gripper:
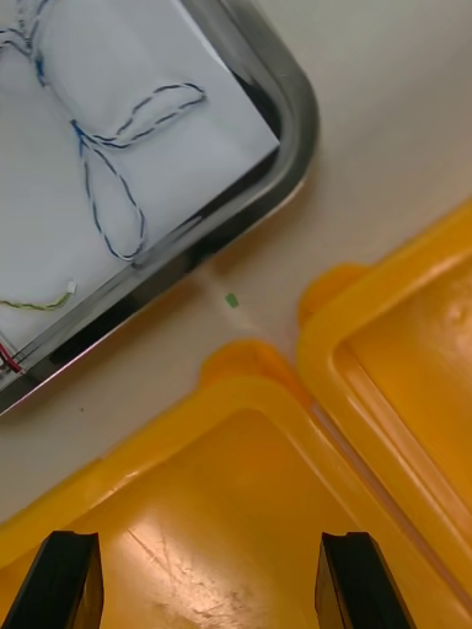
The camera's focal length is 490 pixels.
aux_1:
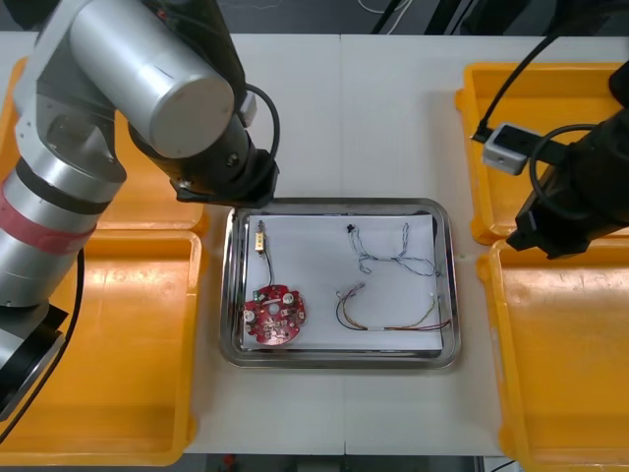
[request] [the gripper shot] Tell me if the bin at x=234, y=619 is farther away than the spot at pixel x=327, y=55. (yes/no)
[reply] yes
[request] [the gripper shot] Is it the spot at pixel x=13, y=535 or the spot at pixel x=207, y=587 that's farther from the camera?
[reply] the spot at pixel x=207, y=587
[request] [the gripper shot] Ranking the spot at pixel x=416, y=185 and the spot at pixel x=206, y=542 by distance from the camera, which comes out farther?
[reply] the spot at pixel x=206, y=542
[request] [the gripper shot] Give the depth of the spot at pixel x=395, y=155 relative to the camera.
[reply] ~9.3 inches
